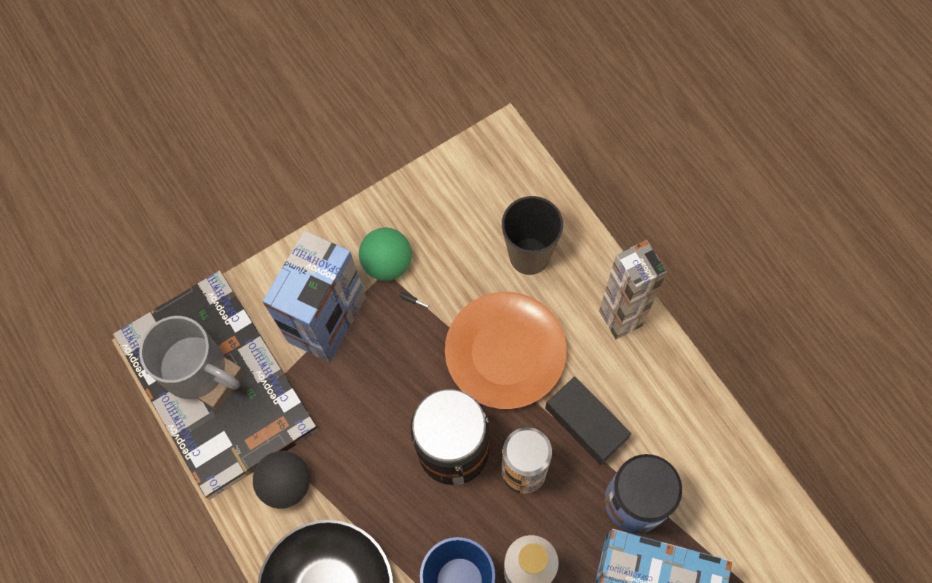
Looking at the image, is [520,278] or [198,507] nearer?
[520,278]

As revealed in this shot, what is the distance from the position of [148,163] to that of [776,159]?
1.253 metres

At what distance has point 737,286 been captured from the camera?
202.6 centimetres

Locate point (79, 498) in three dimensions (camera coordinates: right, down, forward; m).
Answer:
(-0.698, 0.372, 1.923)

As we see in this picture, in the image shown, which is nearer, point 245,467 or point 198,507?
point 245,467

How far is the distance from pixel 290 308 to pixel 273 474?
19.4cm

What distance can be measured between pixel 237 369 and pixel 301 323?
0.135 metres

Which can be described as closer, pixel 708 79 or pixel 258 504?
pixel 258 504

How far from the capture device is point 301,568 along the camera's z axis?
4.074ft

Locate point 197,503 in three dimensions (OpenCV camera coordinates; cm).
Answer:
(-48.2, 38.0, 191.5)

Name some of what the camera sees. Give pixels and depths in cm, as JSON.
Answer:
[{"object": "ball", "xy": [385, 253], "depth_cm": 130.3}]

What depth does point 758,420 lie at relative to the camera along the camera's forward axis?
6.368 ft

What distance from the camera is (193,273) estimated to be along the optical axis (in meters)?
2.060

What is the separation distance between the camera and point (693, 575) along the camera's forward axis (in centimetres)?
115.8

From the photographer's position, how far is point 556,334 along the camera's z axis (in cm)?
131.6

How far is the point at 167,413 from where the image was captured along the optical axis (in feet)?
4.218

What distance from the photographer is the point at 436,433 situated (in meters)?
1.145

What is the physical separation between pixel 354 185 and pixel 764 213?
0.805 meters
